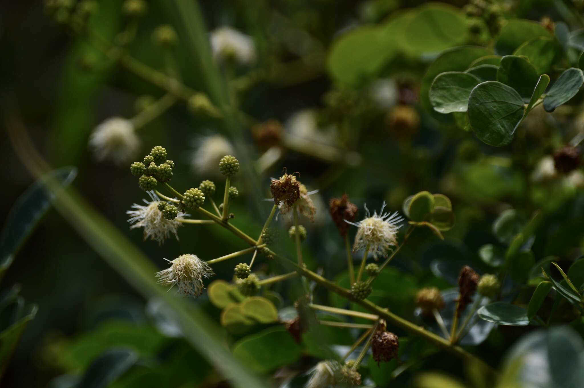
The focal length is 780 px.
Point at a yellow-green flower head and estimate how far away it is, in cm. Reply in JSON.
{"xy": [377, 232], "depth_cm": 22.2}
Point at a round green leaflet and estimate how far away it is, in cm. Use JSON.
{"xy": [494, 112], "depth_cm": 21.4}
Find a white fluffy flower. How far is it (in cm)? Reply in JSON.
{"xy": [186, 274], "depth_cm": 20.9}
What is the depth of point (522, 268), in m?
0.23
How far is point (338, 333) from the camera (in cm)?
25.1
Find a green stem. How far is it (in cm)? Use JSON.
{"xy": [349, 259], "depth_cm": 21.9}
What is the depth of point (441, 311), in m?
0.24
